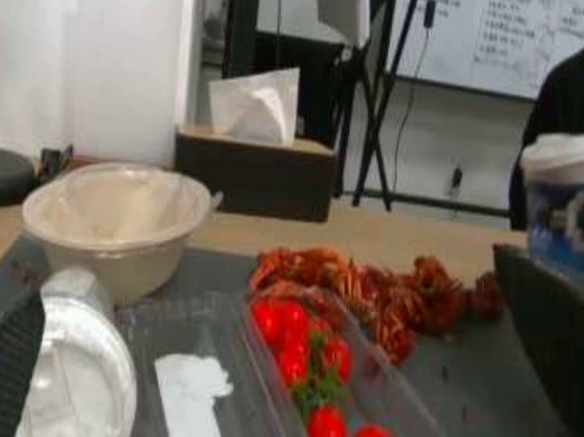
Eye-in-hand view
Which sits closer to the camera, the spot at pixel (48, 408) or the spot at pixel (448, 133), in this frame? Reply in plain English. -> The spot at pixel (48, 408) is closer to the camera.
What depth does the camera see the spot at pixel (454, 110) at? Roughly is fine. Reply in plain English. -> It's about 10 ft away.
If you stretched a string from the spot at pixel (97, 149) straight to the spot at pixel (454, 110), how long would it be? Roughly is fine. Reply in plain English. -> Somewhere around 8 ft.
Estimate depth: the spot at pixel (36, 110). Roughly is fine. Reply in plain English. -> It's 3 ft away.
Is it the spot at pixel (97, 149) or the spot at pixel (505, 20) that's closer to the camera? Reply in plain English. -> Closer: the spot at pixel (97, 149)
